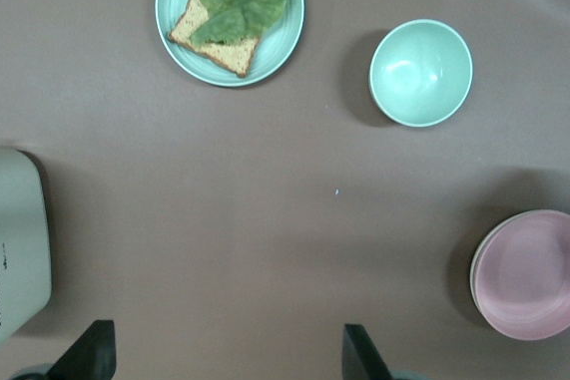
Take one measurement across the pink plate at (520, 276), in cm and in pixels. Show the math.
Real size ≈ 18.8 cm
Opposite edges: (520, 214), (520, 339)
Apparent size = 339 - 214 = 125 px
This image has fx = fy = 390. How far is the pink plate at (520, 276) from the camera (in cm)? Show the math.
Distance from the camera = focal length * real size / apparent size = 390 * 18.8 / 125 = 58.7 cm
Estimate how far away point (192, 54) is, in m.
0.537
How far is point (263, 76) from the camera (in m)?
0.531
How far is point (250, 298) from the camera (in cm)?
59.8
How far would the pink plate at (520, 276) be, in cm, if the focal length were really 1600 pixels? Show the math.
Distance from the camera = focal length * real size / apparent size = 1600 * 18.8 / 125 = 240.6 cm
